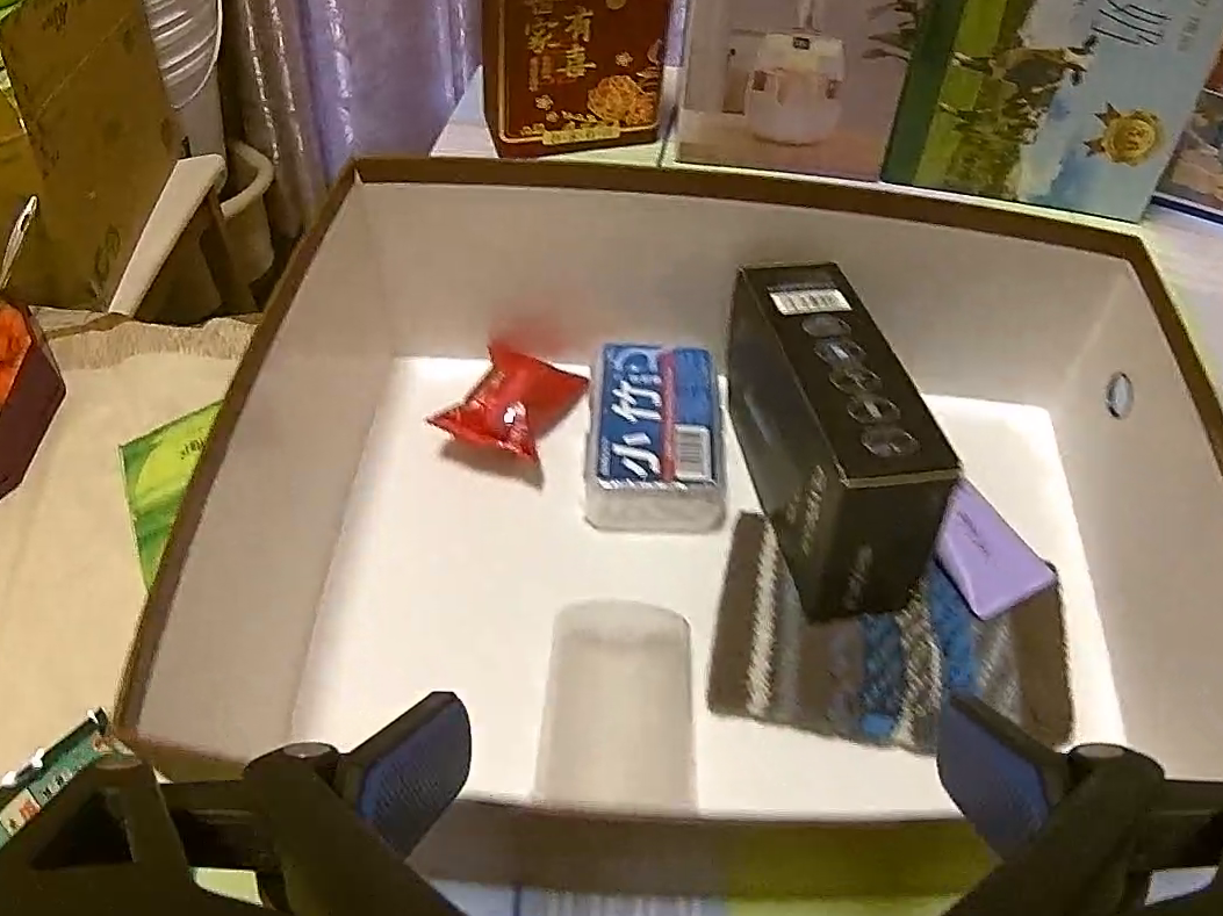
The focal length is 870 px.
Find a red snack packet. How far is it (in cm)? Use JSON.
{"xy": [502, 416], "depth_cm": 36.1}
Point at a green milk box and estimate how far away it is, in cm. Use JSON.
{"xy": [1065, 4], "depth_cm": 42.4}
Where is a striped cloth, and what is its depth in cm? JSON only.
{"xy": [877, 665], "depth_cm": 31.3}
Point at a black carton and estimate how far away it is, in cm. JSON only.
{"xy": [837, 430], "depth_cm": 28.6}
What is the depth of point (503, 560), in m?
0.351
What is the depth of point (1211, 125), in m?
0.519
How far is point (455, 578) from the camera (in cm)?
34.3
